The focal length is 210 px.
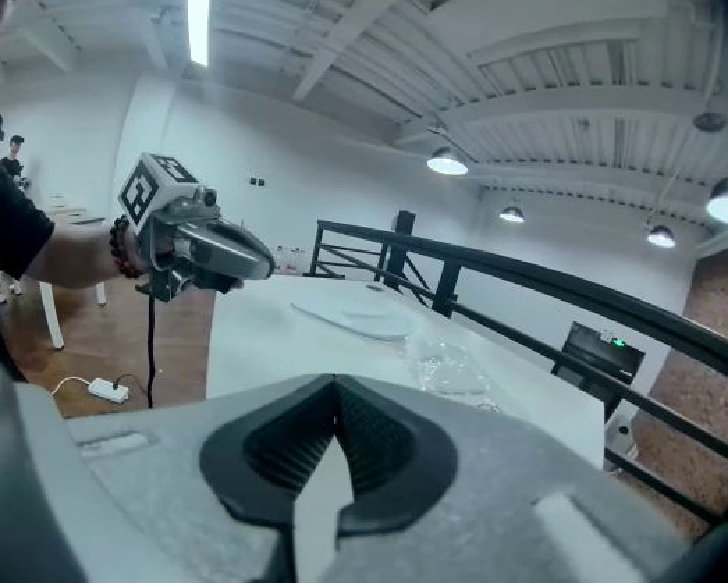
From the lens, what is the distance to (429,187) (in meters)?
4.314

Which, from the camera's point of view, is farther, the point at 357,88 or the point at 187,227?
the point at 357,88

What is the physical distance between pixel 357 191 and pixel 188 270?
3.730 meters

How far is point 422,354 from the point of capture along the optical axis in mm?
402

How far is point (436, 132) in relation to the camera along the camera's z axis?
232.7cm

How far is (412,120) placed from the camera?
305.4 cm

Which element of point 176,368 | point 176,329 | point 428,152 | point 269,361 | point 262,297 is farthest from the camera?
point 428,152

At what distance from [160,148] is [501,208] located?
763.5cm

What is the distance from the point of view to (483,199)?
564.6 centimetres

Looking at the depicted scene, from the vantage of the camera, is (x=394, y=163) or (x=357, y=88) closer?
(x=357, y=88)

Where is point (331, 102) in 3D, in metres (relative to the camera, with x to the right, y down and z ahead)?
(-0.450, -3.126, 2.677)

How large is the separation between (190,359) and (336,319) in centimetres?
150.8

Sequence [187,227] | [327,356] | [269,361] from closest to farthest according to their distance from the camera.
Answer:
[187,227]
[269,361]
[327,356]

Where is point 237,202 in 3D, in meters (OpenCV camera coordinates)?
(-1.844, -1.295, 2.584)

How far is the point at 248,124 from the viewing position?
2.233m

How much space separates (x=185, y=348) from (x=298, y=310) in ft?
5.145

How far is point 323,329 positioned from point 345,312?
11.3 centimetres

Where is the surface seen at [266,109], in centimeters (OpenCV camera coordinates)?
(-139.1, -271.1, 225.9)

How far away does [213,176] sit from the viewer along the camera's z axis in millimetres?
2273

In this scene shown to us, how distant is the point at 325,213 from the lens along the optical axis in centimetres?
333.8

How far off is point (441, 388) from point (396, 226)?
99.87 inches

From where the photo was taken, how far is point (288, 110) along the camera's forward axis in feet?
7.958

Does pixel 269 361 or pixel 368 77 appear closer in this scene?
pixel 269 361
